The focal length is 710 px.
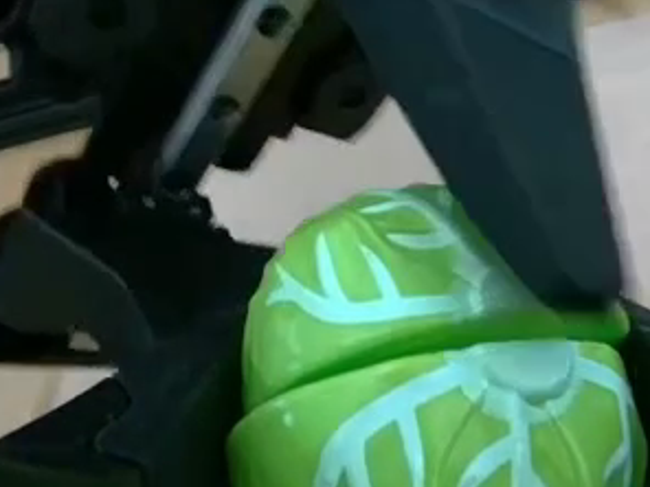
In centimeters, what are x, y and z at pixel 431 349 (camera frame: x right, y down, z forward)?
(1.1, 1.1, 7.2)

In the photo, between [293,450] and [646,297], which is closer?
[293,450]

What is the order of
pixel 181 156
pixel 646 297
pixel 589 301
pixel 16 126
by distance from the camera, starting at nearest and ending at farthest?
1. pixel 589 301
2. pixel 181 156
3. pixel 646 297
4. pixel 16 126

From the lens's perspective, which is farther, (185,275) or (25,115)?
(25,115)

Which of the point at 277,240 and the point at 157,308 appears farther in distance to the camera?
the point at 277,240

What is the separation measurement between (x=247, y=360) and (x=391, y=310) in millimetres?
22

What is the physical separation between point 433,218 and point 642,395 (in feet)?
0.104

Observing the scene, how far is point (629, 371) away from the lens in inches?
3.27

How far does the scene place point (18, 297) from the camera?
14.2 centimetres

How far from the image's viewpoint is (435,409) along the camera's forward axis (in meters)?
0.067

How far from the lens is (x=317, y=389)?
0.238 ft

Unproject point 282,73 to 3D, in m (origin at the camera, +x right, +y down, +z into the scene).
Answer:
(-0.008, -0.033, 0.138)

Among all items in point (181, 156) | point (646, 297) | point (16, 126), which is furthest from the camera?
point (16, 126)

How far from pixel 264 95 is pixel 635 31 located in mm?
369

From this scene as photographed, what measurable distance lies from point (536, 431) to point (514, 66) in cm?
3.8

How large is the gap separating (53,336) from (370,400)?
0.115 metres

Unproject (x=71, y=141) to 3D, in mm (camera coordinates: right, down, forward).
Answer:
(-171, -70, 488)

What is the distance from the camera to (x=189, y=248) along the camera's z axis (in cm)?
13.9

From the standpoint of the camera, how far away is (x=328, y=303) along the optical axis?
79 mm

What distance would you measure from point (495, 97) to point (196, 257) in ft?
0.261

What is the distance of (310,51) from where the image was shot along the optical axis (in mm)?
137

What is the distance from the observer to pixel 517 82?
75mm

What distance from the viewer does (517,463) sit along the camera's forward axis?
66 millimetres
